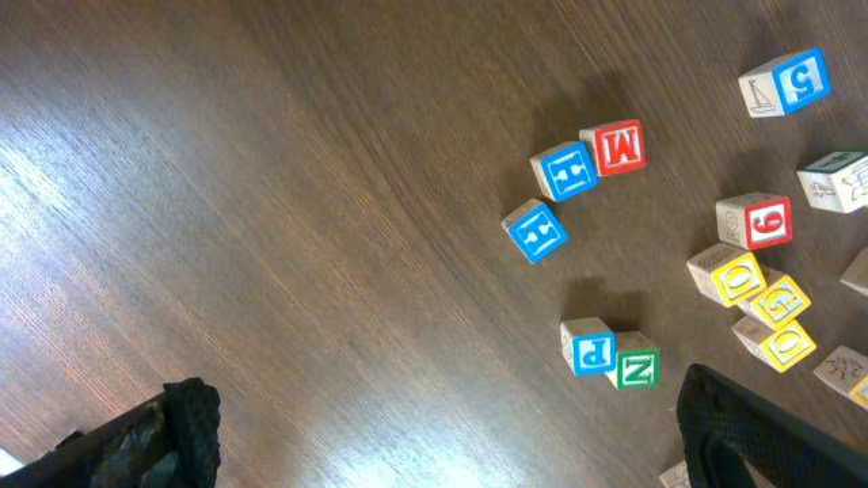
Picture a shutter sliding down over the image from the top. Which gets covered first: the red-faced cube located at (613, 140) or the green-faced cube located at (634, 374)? The red-faced cube.
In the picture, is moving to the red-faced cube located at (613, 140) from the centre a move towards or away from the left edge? Away from.
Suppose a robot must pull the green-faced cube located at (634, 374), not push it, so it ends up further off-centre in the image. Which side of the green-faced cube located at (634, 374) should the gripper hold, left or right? Right.
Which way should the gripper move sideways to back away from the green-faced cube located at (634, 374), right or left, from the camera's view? Left.
